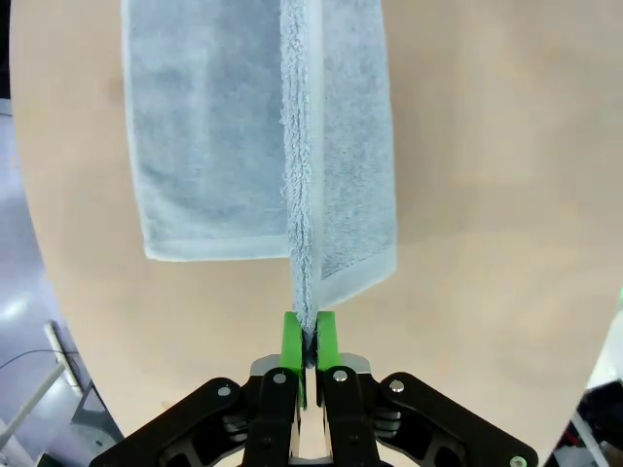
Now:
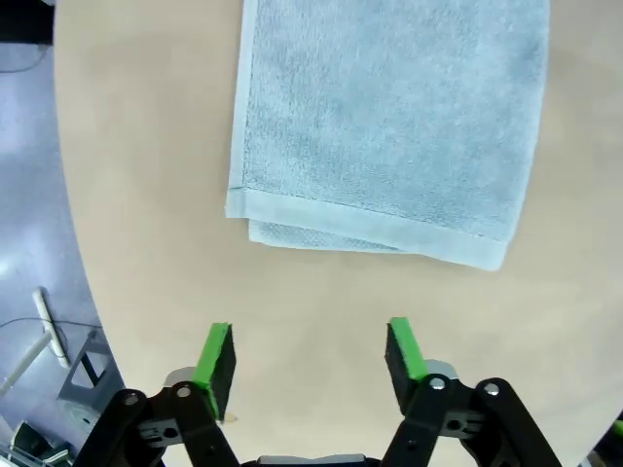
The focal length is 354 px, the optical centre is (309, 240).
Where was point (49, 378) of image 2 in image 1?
[64, 407]
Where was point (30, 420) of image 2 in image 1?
[51, 451]
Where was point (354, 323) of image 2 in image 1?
[238, 319]
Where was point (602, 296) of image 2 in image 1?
[491, 285]
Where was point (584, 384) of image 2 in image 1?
[508, 377]
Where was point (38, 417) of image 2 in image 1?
[58, 447]
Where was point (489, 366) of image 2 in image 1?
[377, 358]
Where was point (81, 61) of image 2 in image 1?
[31, 139]
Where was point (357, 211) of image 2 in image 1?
[215, 229]
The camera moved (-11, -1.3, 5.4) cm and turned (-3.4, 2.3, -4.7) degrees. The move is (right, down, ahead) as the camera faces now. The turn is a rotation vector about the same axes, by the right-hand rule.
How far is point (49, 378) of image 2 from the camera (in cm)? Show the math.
Same point in image 1: (64, 407)
Lens distortion: too large to triangulate
Depth by eye ≈ 163.5 cm
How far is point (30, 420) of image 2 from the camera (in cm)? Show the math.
Same point in image 1: (51, 451)
Lens distortion: too large to triangulate
Depth by eye ≈ 193.9 cm
